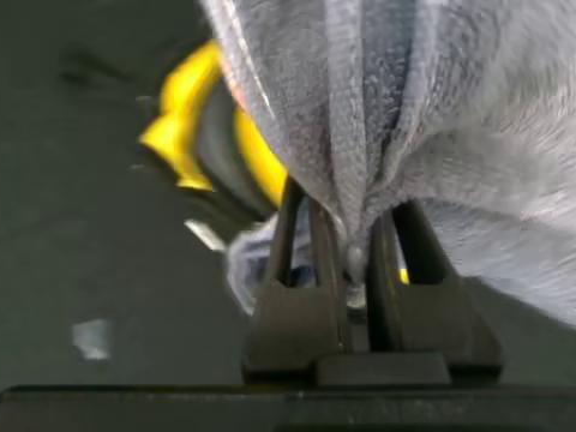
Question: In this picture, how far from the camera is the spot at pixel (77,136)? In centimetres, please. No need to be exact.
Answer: Roughly 20 centimetres.

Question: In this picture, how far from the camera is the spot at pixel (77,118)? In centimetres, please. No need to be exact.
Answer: Roughly 20 centimetres.

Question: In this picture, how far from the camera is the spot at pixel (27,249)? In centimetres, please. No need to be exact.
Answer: Roughly 21 centimetres.

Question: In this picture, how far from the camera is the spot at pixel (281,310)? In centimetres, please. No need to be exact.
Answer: Roughly 8 centimetres.

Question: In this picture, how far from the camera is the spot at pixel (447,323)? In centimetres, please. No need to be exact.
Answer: Roughly 8 centimetres.

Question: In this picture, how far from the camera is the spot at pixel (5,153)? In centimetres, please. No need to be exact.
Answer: Roughly 20 centimetres.

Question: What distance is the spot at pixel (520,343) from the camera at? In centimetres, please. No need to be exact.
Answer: Roughly 28 centimetres.

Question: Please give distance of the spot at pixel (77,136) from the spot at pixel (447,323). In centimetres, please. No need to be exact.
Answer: About 20 centimetres apart.

